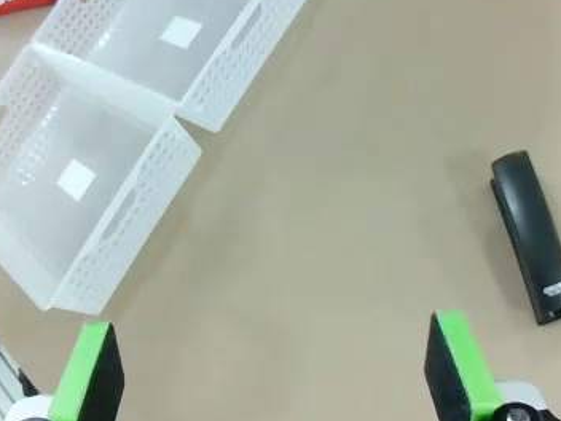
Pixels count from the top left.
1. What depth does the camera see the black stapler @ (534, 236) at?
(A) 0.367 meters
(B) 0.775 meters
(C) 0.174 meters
A
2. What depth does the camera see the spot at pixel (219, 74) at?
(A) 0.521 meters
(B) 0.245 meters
A
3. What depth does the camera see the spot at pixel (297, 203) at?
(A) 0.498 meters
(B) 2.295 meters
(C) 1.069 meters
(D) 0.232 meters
A
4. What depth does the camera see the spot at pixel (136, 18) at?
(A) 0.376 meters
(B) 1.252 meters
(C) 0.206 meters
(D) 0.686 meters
D
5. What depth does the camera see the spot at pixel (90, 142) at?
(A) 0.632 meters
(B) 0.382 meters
A
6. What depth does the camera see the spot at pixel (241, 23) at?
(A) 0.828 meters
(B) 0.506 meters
B
